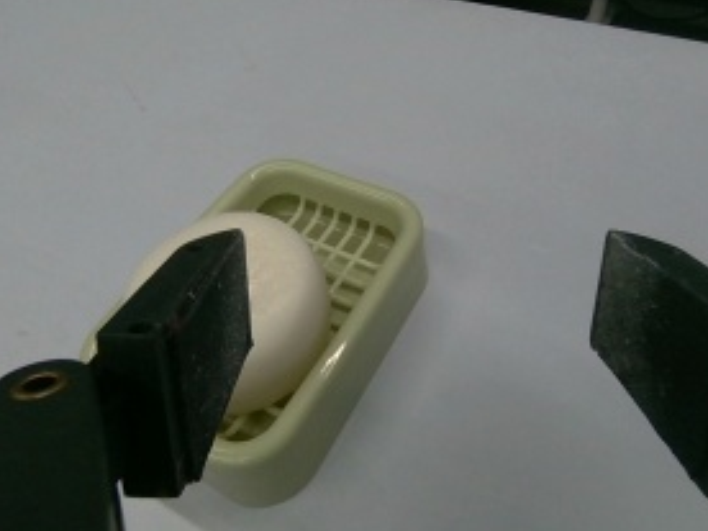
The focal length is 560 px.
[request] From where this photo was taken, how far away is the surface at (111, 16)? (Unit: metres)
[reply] About 0.408 metres.
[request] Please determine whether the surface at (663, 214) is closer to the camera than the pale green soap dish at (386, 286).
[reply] No.
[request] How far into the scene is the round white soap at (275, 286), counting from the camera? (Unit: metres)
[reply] About 0.176 metres.
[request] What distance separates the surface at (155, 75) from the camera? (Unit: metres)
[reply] About 0.354 metres.
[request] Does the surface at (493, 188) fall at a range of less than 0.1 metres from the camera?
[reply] No.
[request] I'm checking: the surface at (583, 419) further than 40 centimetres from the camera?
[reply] No.
